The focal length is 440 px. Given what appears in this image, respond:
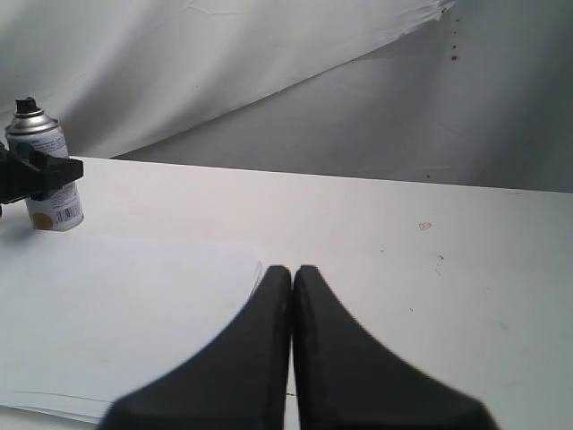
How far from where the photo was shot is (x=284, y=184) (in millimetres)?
672

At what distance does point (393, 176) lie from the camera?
3.288ft

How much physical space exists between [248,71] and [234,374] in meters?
0.951

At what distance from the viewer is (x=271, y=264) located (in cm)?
48.3

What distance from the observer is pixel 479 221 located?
0.560 metres

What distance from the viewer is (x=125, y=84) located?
101.1cm

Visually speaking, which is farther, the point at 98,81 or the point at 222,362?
the point at 98,81

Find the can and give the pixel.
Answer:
[38,141]

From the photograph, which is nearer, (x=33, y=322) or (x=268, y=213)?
(x=33, y=322)

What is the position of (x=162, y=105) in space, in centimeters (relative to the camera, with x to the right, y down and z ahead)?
(-28.5, -21.3, 102.6)

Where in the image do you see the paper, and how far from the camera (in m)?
(116,313), 0.413 m

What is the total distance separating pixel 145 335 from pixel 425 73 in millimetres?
737

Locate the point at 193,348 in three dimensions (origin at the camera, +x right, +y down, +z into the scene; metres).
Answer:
(-0.077, 0.127, 0.374)

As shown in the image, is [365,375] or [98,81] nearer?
[365,375]

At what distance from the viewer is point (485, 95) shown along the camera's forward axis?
0.876 metres

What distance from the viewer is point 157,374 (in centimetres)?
34.9

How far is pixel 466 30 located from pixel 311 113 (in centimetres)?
34.0

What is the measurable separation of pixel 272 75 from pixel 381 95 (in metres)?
0.237

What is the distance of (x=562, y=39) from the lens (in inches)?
31.72
